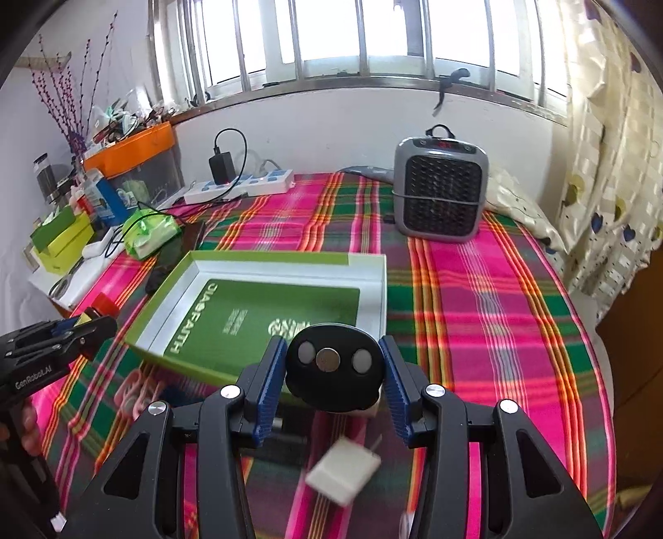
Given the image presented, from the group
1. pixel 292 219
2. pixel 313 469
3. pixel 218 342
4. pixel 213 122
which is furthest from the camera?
pixel 213 122

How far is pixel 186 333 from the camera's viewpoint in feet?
0.774

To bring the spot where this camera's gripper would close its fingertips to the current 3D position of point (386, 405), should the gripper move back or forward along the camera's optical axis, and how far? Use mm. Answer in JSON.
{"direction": "forward", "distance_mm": 43}

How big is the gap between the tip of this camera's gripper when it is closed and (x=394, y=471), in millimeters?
105

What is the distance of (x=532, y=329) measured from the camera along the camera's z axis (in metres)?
0.197

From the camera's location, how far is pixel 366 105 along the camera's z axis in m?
0.441

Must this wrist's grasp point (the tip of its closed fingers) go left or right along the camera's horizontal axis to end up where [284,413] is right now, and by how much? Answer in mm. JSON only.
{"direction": "left", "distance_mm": 36}

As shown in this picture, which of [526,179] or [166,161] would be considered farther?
[166,161]

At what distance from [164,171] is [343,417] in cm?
72.4

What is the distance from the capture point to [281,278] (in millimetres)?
284

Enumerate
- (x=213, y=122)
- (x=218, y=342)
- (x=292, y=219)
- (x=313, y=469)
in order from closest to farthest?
(x=313, y=469)
(x=218, y=342)
(x=292, y=219)
(x=213, y=122)

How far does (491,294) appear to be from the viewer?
0.789 feet

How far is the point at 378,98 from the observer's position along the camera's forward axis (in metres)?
0.425

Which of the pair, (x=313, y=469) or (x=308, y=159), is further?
(x=308, y=159)

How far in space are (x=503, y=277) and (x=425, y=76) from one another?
0.433 metres

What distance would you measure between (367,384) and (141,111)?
2.494 feet

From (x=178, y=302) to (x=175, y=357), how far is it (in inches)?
3.25

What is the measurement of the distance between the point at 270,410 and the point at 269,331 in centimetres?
15.8

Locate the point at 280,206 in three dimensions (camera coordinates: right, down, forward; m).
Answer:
(-0.087, -0.127, 0.432)

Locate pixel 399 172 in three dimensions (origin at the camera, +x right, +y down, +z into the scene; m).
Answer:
(0.083, -0.126, 0.279)

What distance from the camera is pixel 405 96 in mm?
409

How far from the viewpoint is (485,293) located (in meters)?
0.243

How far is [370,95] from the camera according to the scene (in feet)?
1.394

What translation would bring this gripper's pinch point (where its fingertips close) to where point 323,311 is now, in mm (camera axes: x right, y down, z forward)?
(-8, -4, 116)

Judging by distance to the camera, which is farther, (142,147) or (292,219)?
(142,147)

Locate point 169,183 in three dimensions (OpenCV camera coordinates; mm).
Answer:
(-454, -270, 583)

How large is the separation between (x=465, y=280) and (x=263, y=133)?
534mm
